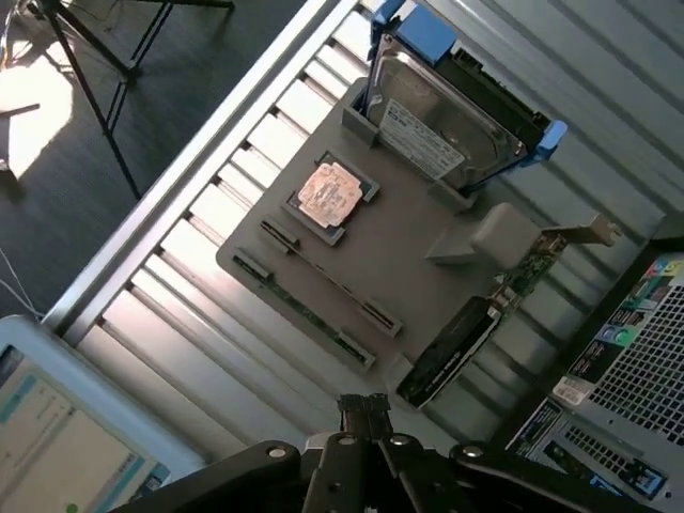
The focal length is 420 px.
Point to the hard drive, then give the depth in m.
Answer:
(438, 112), 0.242 m

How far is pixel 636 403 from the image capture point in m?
0.276

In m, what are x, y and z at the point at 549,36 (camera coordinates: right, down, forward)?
(0.189, -0.204, 0.377)

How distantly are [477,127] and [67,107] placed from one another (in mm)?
1371

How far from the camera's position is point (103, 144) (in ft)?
3.956

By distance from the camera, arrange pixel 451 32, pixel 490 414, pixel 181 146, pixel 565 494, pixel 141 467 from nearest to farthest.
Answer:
1. pixel 565 494
2. pixel 451 32
3. pixel 141 467
4. pixel 490 414
5. pixel 181 146

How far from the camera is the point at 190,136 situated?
119.2 cm

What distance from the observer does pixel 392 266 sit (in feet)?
1.189

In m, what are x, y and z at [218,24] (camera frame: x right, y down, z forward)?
(-0.353, -0.687, 1.205)

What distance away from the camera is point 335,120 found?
36.5cm

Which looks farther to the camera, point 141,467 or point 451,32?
point 141,467

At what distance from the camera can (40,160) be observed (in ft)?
3.984

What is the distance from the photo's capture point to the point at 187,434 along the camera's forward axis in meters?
0.364

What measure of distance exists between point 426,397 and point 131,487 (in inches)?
9.61

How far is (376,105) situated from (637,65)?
26.6 centimetres

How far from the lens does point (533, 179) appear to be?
14.77 inches

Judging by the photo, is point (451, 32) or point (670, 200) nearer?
point (451, 32)

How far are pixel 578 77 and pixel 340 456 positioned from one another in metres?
0.413
